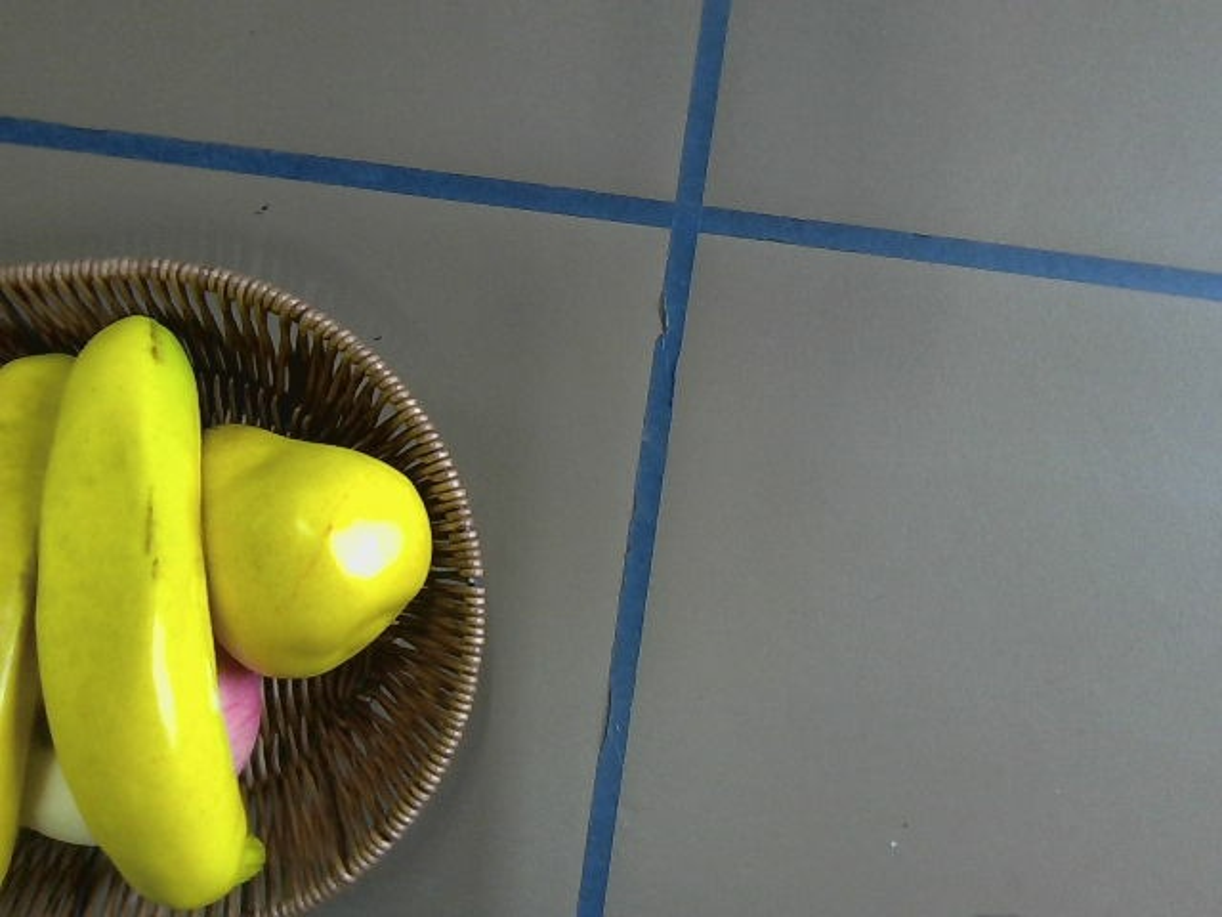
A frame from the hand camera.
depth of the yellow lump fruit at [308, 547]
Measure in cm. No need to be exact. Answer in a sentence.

Seen from the camera, the yellow lump fruit at [308, 547] lies at a depth of 26 cm.

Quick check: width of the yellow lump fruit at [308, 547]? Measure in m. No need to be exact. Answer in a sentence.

The yellow lump fruit at [308, 547] measures 0.07 m across.

